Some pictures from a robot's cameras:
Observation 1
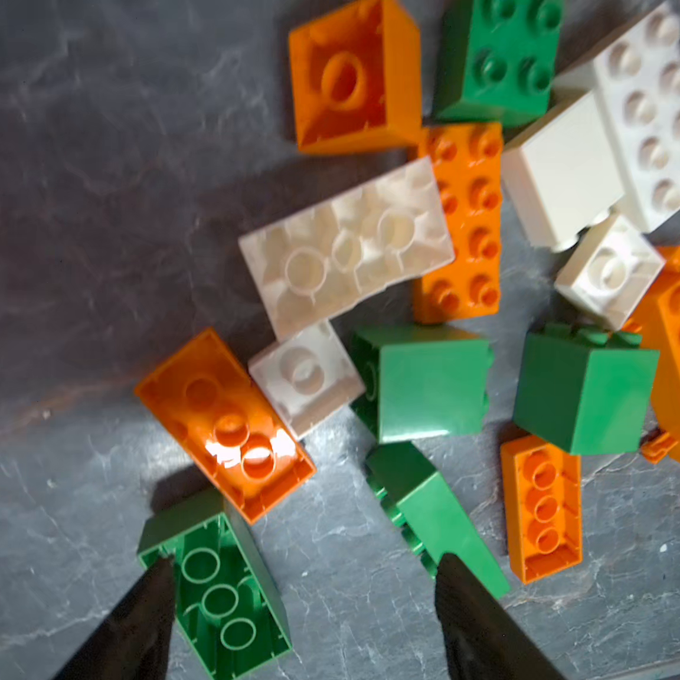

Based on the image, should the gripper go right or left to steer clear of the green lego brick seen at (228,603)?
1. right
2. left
1
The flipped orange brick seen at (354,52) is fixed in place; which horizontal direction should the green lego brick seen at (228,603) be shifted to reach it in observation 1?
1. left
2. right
2
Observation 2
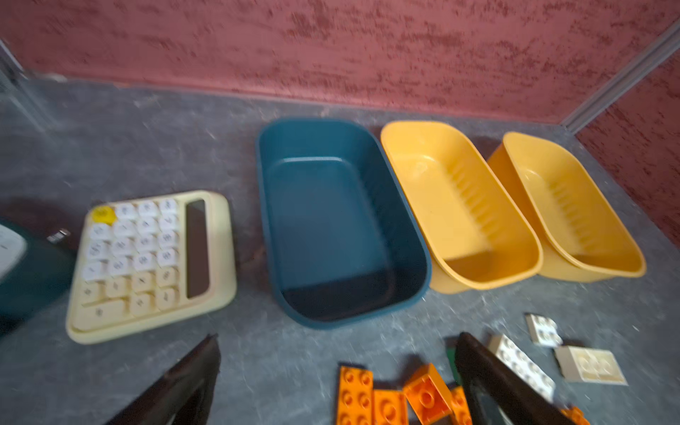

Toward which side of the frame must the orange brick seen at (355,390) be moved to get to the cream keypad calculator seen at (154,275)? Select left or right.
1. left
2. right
1
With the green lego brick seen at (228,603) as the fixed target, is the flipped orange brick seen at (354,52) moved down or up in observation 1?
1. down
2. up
1
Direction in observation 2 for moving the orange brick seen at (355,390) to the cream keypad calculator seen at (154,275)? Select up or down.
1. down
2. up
2
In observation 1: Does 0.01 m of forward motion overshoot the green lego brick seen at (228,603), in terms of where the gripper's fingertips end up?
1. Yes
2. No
2
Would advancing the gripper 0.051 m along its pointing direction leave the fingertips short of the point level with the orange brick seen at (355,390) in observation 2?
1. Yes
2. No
1
